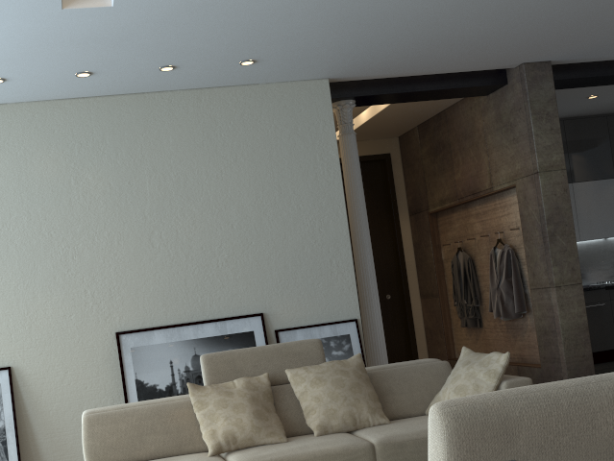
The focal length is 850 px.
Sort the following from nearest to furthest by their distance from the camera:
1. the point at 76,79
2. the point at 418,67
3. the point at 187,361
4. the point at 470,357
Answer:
the point at 470,357 → the point at 76,79 → the point at 187,361 → the point at 418,67

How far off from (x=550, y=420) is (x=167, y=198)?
516cm

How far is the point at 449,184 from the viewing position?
9310 mm

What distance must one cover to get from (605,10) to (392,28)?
5.30ft

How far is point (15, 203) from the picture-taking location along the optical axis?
21.1 feet

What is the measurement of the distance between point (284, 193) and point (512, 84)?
242 centimetres

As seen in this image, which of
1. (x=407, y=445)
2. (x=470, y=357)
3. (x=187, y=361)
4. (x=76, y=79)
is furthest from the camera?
(x=187, y=361)

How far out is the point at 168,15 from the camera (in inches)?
203

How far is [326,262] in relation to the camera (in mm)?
7020

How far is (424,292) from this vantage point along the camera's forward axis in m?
10.2

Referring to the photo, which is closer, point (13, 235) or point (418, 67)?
point (13, 235)

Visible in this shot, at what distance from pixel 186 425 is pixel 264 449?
1.75 ft

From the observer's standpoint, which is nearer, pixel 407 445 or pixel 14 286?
pixel 407 445

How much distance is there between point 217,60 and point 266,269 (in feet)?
5.62

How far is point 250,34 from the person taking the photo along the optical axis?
574 cm

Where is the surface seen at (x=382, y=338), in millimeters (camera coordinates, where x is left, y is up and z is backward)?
(-666, -954, -7528)

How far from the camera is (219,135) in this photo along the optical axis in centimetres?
690

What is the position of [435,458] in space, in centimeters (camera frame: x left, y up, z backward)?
(-28, -50, -187)

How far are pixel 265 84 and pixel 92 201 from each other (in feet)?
5.60

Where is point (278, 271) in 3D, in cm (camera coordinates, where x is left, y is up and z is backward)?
(24, -33, -691)

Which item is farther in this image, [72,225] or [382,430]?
[72,225]

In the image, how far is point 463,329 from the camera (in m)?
9.55

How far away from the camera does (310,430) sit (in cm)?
511
